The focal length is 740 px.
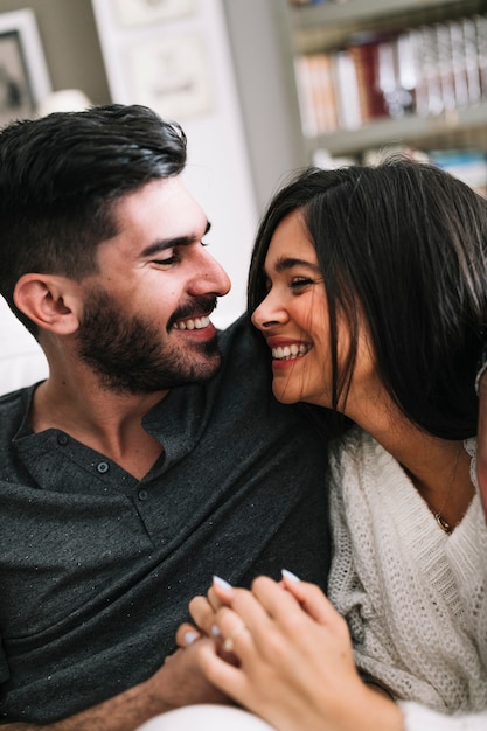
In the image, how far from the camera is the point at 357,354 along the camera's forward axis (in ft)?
3.62

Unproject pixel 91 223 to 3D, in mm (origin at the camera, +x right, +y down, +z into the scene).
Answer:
(-247, -231, 1200)

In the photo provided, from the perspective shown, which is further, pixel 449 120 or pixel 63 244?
pixel 449 120

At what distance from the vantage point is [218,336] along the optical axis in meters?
1.40

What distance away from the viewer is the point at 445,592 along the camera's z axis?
1099 millimetres

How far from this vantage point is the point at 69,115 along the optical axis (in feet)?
3.95

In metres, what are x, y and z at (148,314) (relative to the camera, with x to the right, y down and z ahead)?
(-0.16, -0.08, 1.23)

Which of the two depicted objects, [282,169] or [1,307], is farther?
[282,169]

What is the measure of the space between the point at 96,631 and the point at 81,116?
827 millimetres

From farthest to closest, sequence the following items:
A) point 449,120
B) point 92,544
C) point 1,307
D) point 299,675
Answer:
point 449,120 > point 1,307 > point 92,544 > point 299,675

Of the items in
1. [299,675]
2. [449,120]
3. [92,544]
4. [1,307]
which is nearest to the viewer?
[299,675]

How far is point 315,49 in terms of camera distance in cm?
325

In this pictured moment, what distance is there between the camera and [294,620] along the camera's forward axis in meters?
0.89

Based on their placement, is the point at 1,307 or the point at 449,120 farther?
the point at 449,120

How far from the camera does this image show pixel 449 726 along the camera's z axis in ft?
2.96

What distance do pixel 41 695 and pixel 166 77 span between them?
9.19 ft

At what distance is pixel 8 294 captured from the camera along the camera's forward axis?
4.32ft

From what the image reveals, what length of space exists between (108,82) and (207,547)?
9.31 feet

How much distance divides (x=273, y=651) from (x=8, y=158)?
85cm

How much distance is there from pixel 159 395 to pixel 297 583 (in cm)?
49

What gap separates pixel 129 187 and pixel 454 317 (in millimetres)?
552

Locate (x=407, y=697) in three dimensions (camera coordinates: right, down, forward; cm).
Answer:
(24, 49, 108)

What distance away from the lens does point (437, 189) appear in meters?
1.11
